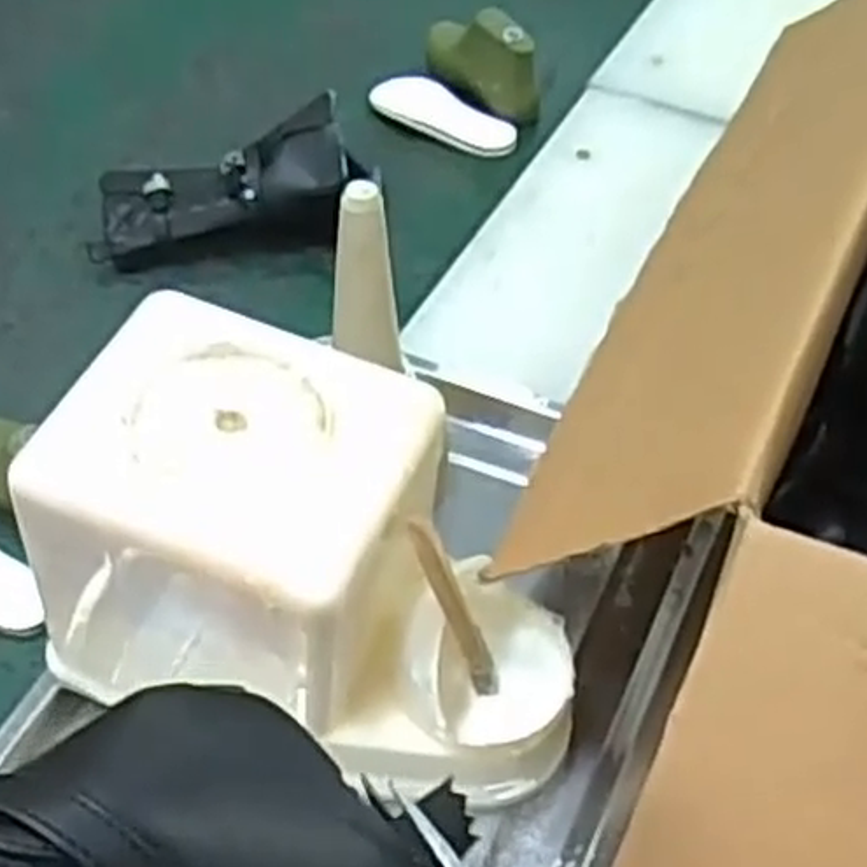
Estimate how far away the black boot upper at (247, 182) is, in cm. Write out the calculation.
Edge pixels: (91, 256), (356, 160)
Physical size ~ 21.1 cm
Size in pixels = sqrt((356 - 91)**2 + (256 - 160)**2) = 282 px
Focal length ~ 1200 px
Depth = focal length * physical size / size in pixels = 1200 * 21.1 / 282 = 89.8 cm
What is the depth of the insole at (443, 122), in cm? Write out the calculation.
Edge pixels: (375, 84), (515, 149)
Physical size ~ 12.9 cm
Size in pixels = sqrt((515 - 375)**2 + (149 - 84)**2) = 154 px
Depth = focal length * physical size / size in pixels = 1200 * 12.9 / 154 = 100.5 cm
